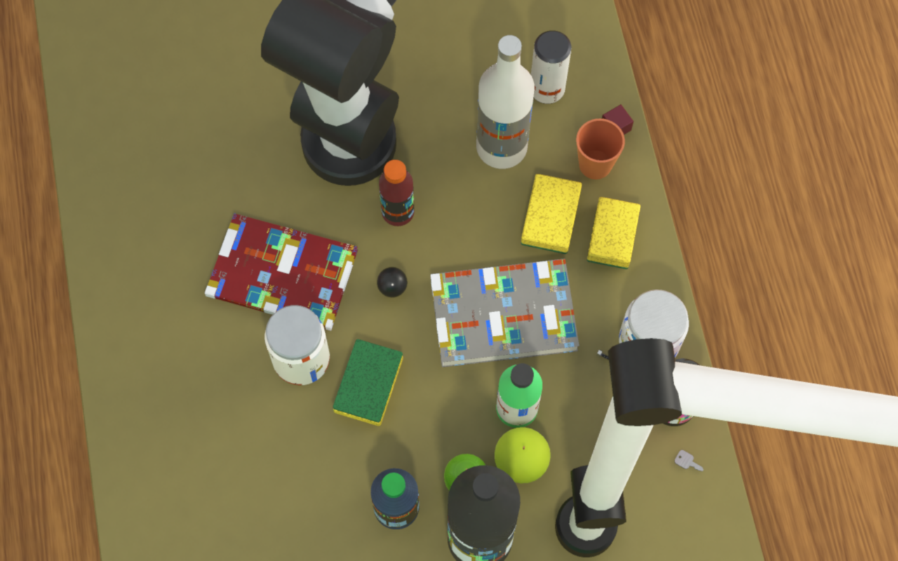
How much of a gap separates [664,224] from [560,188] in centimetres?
16.0

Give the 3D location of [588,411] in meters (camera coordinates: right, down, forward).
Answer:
(0.194, 0.182, 2.171)

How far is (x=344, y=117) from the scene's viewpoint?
212.9 cm

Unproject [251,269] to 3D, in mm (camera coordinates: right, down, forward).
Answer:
(-282, -16, 2230)

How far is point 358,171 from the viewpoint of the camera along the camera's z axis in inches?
88.99

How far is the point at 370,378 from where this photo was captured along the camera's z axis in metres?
2.162

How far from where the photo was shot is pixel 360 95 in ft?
6.892

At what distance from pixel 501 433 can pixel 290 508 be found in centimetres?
30.6

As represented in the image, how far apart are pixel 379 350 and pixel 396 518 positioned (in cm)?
25.3

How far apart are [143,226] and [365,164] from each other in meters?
0.335

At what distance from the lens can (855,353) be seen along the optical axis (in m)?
3.092

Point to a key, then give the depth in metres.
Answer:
(686,461), 2.143 metres

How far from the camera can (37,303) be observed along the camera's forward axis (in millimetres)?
3124

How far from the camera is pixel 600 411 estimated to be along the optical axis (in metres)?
2.171

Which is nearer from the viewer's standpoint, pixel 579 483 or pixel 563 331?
pixel 579 483

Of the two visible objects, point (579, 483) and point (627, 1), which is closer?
point (579, 483)

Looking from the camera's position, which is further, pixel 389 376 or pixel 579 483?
pixel 389 376

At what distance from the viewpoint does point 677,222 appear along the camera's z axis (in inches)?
125.59
